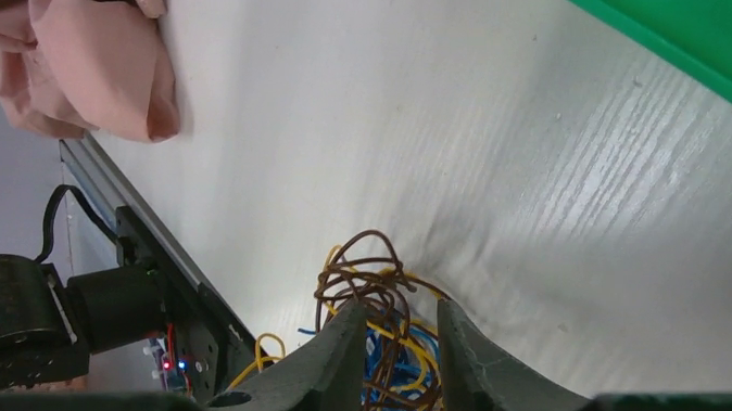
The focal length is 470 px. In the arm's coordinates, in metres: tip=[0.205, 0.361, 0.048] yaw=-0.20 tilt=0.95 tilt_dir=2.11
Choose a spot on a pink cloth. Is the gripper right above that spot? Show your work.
Pink cloth: at (81, 59)
Going straight down, the gripper lands at: (471, 281)
Error right in the picture ≈ -0.253 m
Error up in the picture ≈ 0.101 m
Picture right, in the arm's axes = (cos(yaw), sin(yaw)) = (cos(-0.20), sin(-0.20)) = (0.980, -0.199)
Picture up, in the arm's axes = (-sin(yaw), cos(yaw)) = (0.199, 0.980)
Move = error right × picture right + error up × picture up = -0.253 × (0.980, -0.199) + 0.101 × (0.199, 0.980) = (-0.228, 0.149) m
Target = tip + move = (0.205, 0.361) + (-0.228, 0.149) = (-0.023, 0.510) m
Length of the move = √((-0.228)² + 0.149²) = 0.272 m
Lined up (within 0.02 m)? 0.272 ≥ 0.02, so no
